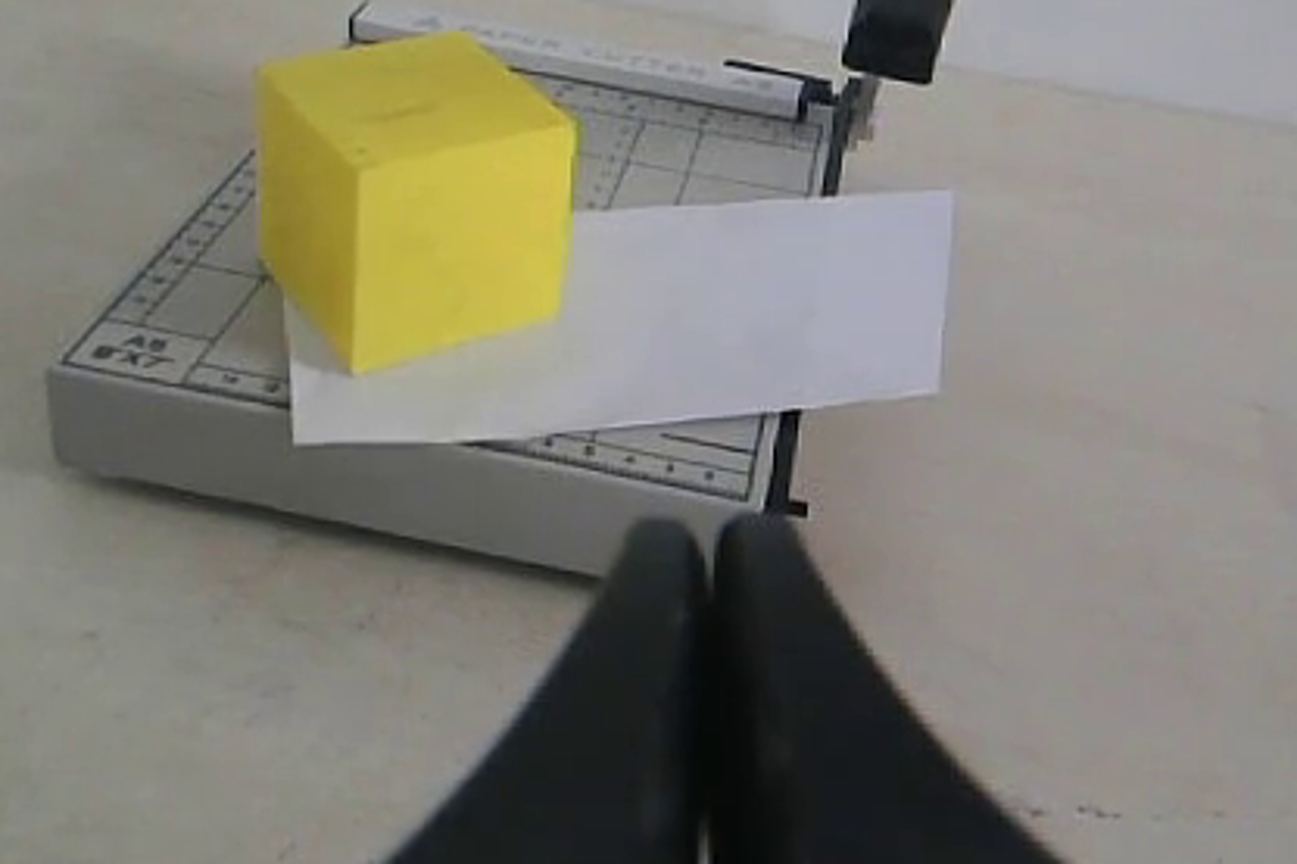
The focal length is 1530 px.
teleop here, will the cube fit between the pads at 5 cm open?
Answer: no
Could you figure out which of the cube and the paper is farther away?
Answer: paper
